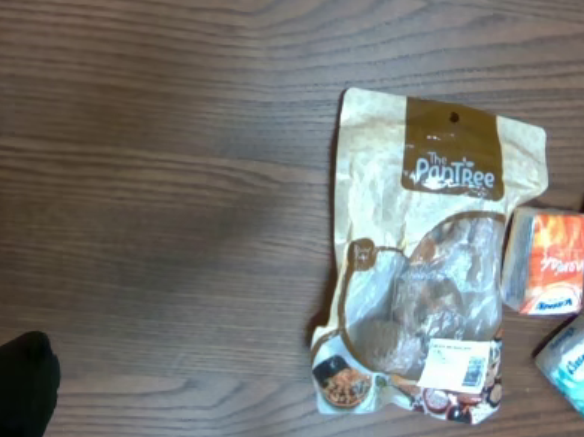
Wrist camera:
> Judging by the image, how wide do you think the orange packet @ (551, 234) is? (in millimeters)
Roughly 54 millimeters.
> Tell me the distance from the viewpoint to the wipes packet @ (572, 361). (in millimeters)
356 millimeters or so.
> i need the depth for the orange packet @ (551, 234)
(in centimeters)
33.3 centimeters, roughly.
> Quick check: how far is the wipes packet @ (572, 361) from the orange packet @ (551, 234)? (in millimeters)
~103 millimeters
